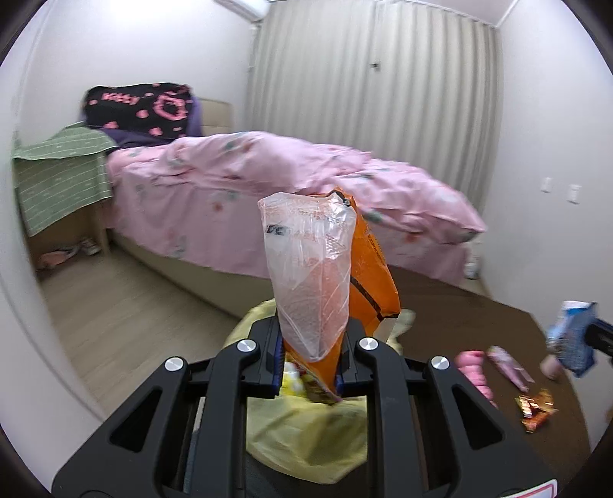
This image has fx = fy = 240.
the yellow trash bag at x=306, y=440 depth from viewpoint	7.0 in
distance from the surface at x=408, y=324 to the yellow trash bag at x=306, y=440	9.1 in
the surface at x=249, y=405 z-depth	8.2 in
the surface at x=277, y=223-the surface at x=407, y=262 closer to camera	The surface at x=277, y=223
camera proximity the surface at x=136, y=290 vs the surface at x=353, y=331	The surface at x=353, y=331
the surface at x=287, y=119 depth	90.6 in
range to the surface at x=408, y=324	12.8 in
d(the surface at x=277, y=223, the surface at x=287, y=119)	102.1 in
